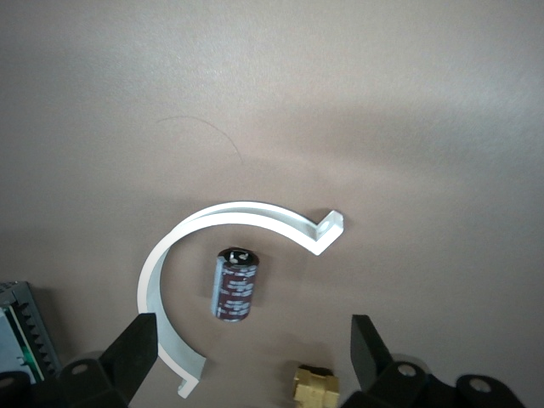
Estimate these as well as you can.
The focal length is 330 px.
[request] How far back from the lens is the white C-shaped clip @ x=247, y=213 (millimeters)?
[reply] I'd say 215 millimetres.
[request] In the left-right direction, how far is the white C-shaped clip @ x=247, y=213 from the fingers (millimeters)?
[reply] 8 millimetres to the left, approximately.
